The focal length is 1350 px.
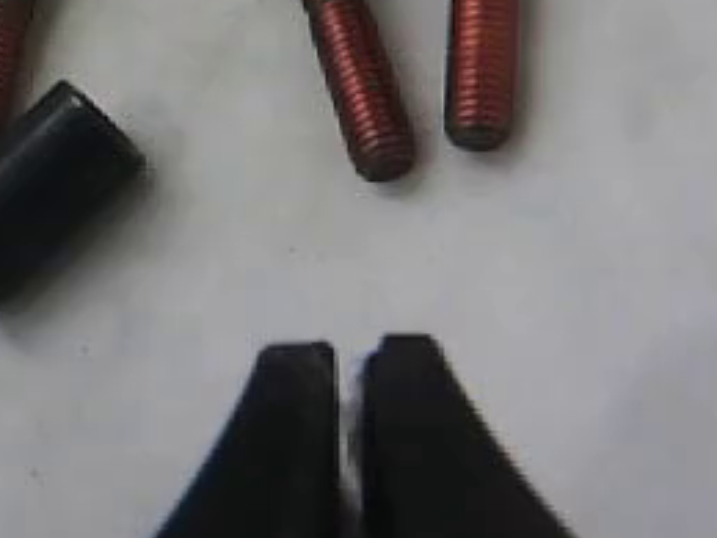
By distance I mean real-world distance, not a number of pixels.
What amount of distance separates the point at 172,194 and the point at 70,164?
16 millimetres

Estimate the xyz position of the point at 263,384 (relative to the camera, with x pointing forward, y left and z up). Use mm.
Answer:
(119, 8, -10)

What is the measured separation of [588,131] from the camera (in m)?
0.183

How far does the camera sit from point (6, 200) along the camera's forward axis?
196mm

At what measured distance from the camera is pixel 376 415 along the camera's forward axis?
11.1 centimetres

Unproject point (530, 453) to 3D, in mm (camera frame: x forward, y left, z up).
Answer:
(172, -21, -22)

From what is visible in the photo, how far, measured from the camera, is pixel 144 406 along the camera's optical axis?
192 mm

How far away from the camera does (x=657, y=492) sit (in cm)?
16.6

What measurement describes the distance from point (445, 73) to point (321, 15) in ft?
0.066

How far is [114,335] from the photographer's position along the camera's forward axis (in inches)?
7.76

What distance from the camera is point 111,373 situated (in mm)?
195

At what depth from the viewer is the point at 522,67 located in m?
0.190

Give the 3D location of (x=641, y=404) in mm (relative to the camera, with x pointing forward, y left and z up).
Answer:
(170, -34, -16)

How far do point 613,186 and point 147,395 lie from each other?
0.070 m

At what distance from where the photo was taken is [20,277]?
0.659ft

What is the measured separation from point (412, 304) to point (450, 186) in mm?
18

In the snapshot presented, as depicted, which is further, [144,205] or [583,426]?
[144,205]

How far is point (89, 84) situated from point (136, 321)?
1.66 inches

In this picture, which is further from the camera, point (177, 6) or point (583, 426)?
point (177, 6)

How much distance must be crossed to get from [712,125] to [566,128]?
0.76 inches
